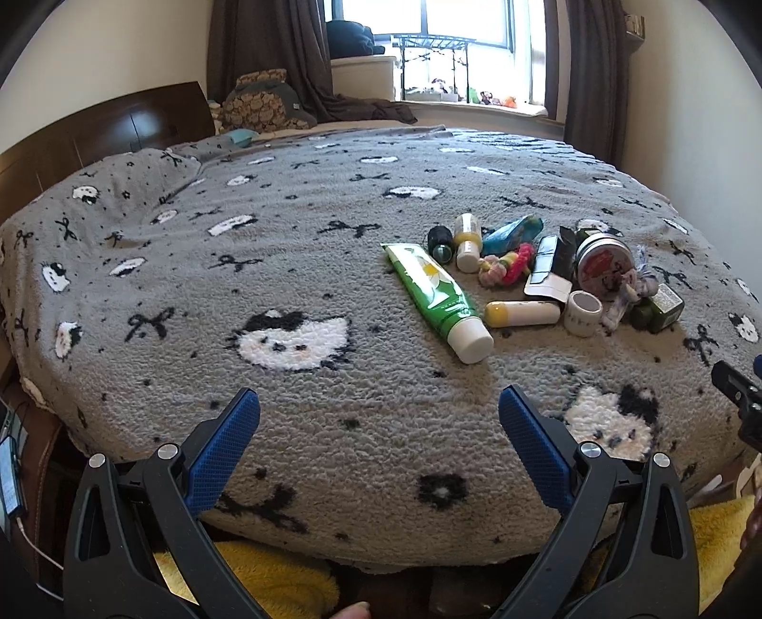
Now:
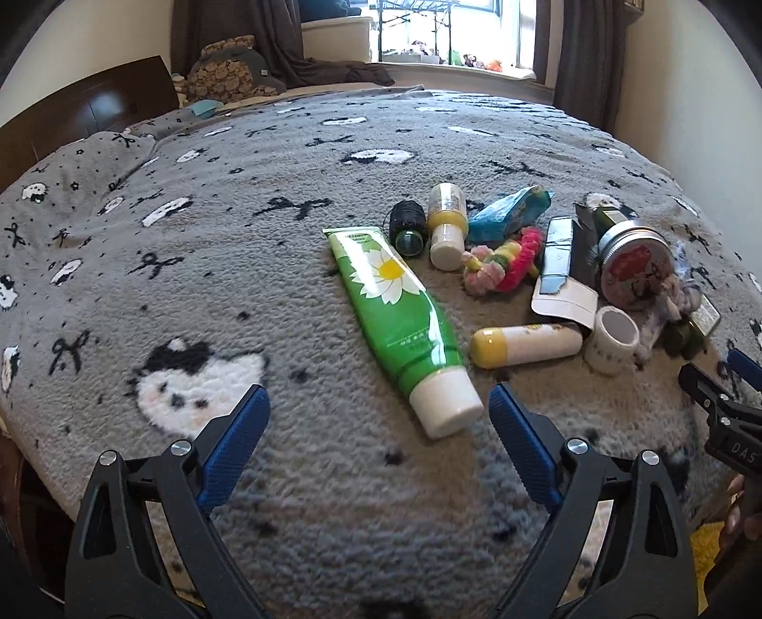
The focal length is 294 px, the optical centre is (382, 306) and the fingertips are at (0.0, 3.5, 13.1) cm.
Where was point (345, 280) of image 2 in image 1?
[401, 275]
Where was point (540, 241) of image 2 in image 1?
[532, 252]
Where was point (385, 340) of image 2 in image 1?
[429, 306]
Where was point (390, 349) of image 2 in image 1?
[433, 311]
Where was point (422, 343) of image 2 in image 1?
[453, 306]
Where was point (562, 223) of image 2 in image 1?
[549, 240]
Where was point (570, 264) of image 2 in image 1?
[552, 265]
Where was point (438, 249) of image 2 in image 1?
[462, 257]
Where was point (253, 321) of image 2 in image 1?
[335, 299]
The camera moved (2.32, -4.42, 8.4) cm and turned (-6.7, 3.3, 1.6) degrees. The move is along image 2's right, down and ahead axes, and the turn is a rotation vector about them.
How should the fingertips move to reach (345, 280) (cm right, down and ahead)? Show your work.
In image 1: (401, 275)
Lens distortion: small
With the camera's turn undone = (401, 275) rotated by (6.7, -3.3, -1.6) degrees = (383, 239)
Shift in y = 239 - 280 = -41 px
Pixels from centre = 239 - 306 = -67 px
Depth = (focal length * move down - pixels from centre * move ahead) / shift = (294 * (-4.42) - (-67) * 8.4) / (-41) = (-1299.48 - (-562.8)) / (-41) = -736.68 / (-41) = 18.0 cm
Right of the camera = (x - centre x) * depth / focal length = (345 - 382) * 18.0 / 294 = -2.3 cm
Down from the camera = (y - centre y) * depth / focal length = (280 - 306) * 18.0 / 294 = -1.6 cm
Offset = (right, down, depth) - fingertips = (-2.3, -1.6, 18.0) - (0.0, 3.5, 13.1) = (-2.3, -5.1, 4.9) cm
If I closed now, would that point be between the fingertips? no
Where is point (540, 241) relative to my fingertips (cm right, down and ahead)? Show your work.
In image 1: (532, 252)
Lens distortion: too large to triangulate
Estimated depth: about 17.4 cm
Right of the camera: about 10.7 cm
Down from the camera: about -4.4 cm
Offset = (right, down, depth) - fingertips = (10.7, -4.4, 17.4) - (0.0, 3.5, 13.1) = (10.7, -7.9, 4.3) cm
If I closed now, would that point be between the fingertips? no
